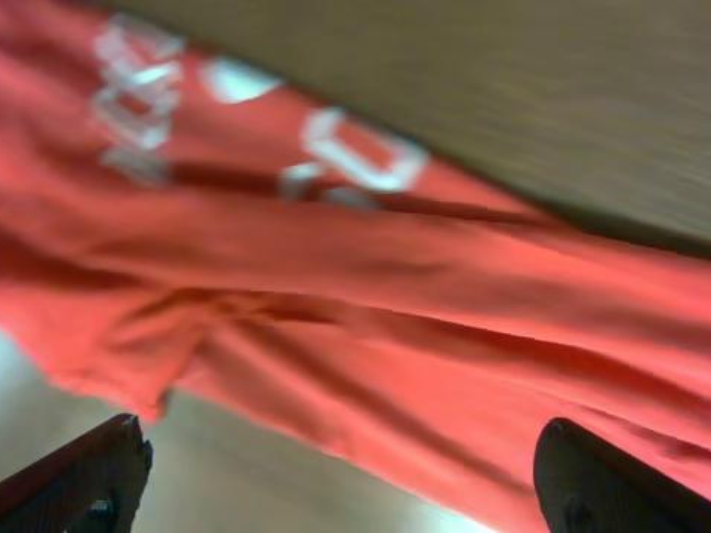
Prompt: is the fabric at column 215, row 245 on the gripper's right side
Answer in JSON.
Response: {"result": false}

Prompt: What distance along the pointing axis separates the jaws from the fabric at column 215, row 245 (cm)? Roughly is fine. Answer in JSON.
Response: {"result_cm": 18}

